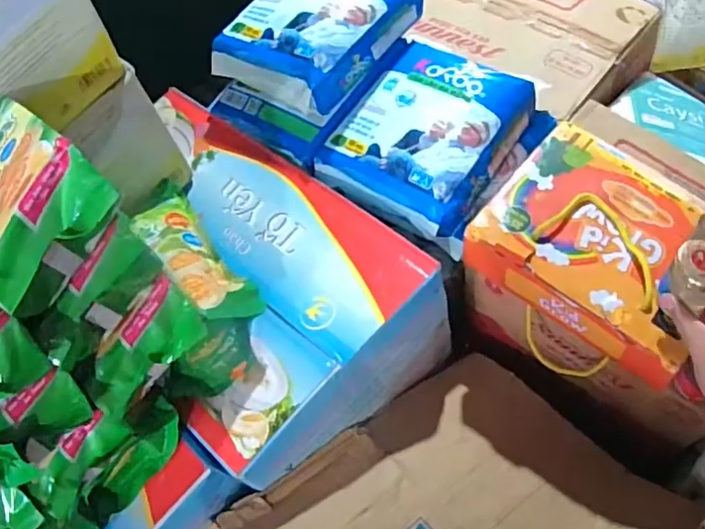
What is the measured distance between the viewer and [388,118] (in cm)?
68.0

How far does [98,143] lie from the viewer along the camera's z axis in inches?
22.41

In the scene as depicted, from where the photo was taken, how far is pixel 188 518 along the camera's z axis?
53.9cm

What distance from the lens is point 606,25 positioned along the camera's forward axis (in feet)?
2.642

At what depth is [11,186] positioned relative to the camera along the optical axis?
35.7cm

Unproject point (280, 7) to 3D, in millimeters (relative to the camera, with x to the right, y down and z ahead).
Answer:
(-94, -314, 693)

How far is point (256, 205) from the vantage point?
688mm

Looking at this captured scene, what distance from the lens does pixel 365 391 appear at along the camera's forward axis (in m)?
0.619

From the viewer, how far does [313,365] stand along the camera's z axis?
566mm

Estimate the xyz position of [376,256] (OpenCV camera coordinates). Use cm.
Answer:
(2.4, -0.8, 61.1)

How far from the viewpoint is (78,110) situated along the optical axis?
550mm

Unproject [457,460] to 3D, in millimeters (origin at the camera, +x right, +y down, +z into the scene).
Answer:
(111, 209, 622)
